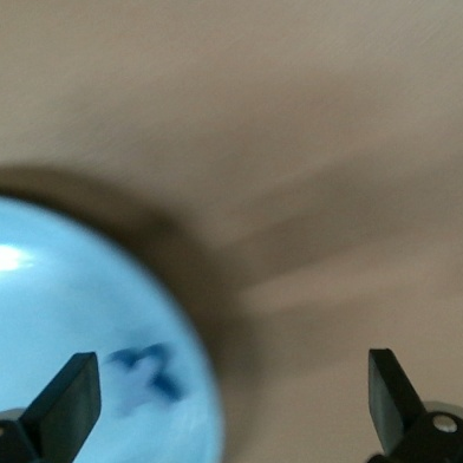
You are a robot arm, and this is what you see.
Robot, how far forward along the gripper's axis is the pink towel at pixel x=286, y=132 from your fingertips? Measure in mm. Can't see any pink towel
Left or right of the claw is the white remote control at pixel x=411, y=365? White remote control not found
